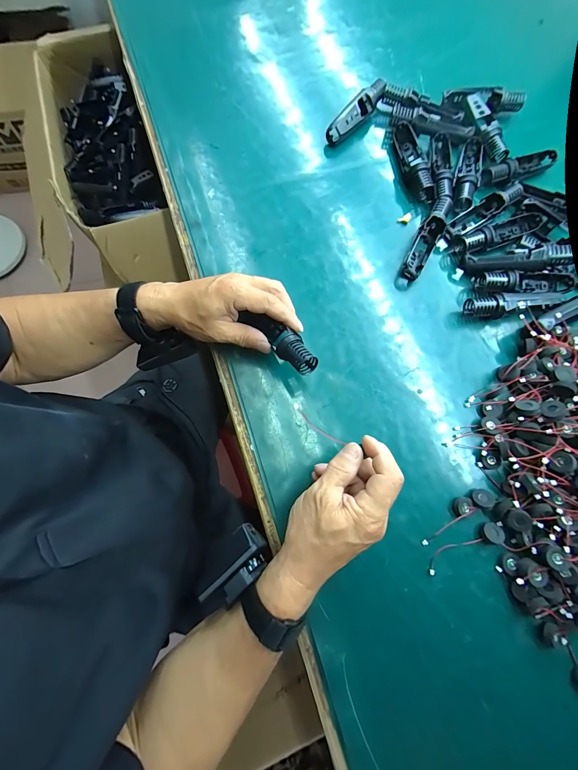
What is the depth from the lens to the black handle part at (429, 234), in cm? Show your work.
Opposite edges: (449, 196), (403, 279)
Physical span across the line of sight ≈ 12.4 cm
Span in pixels = √((449 - 403)² + (279 - 196)²) = 95 px
Focal length ≈ 310 px
Depth = focal length · physical span / span in pixels = 310 · 12.4 / 95 = 40.5 cm
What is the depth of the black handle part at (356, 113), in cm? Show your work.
Opposite edges: (385, 82), (327, 143)
Physical span across the line of sight ≈ 12.3 cm
Span in pixels = √((385 - 327)² + (143 - 82)²) = 84 px
Depth = focal length · physical span / span in pixels = 310 · 12.3 / 84 = 45.4 cm
